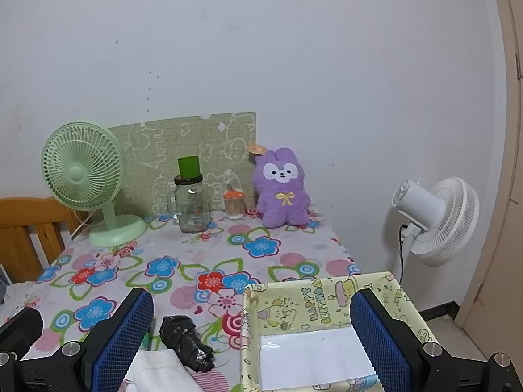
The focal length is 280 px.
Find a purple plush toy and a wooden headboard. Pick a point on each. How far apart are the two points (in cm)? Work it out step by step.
Purple plush toy: at (284, 202), depth ≈ 67.8 cm
Wooden headboard: at (16, 218), depth ≈ 72.9 cm
Gap in the image plane ≈ 93.5 cm
Depth gap = 72.9 - 67.8 = 5.1 cm
Distance = √(gap in the image plane² + depth gap²) = √(93.5² + 5.1²) = 93.6 cm
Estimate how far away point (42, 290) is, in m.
0.461
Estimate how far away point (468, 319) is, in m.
1.005
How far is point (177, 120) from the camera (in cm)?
71.6
